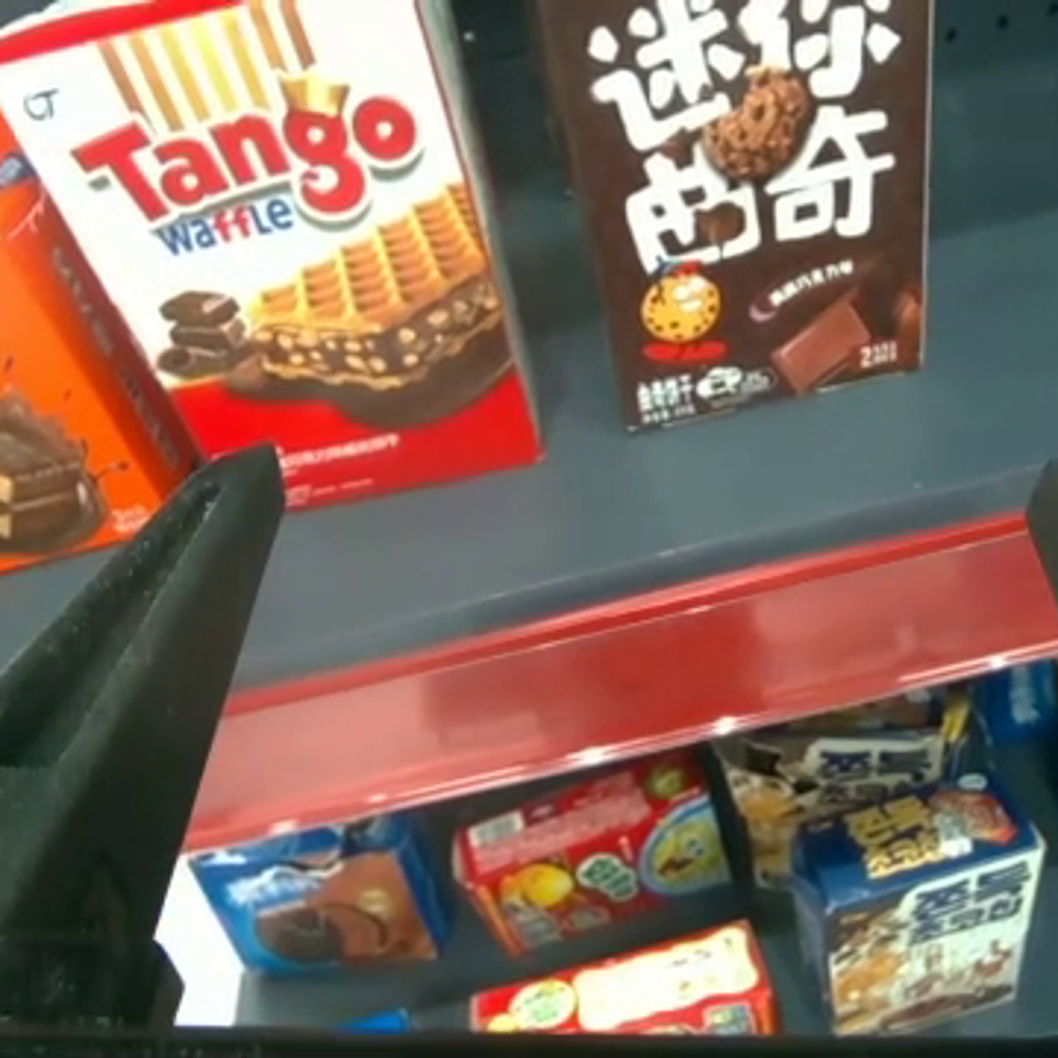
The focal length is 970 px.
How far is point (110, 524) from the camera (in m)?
0.274
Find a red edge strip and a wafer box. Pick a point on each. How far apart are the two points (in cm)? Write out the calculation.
Red edge strip: at (733, 650), depth ≈ 23.9 cm
Wafer box: at (242, 130), depth ≈ 21.0 cm
Offset in the image plane ≈ 16.1 cm
Depth offset = 23.9 - 21.0 = 2.9 cm
Straight-line distance = √(offset in the image plane² + depth offset²) = √(16.1² + 2.9²) = 16.4 cm
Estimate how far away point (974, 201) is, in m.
0.344
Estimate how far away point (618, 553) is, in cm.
24.4
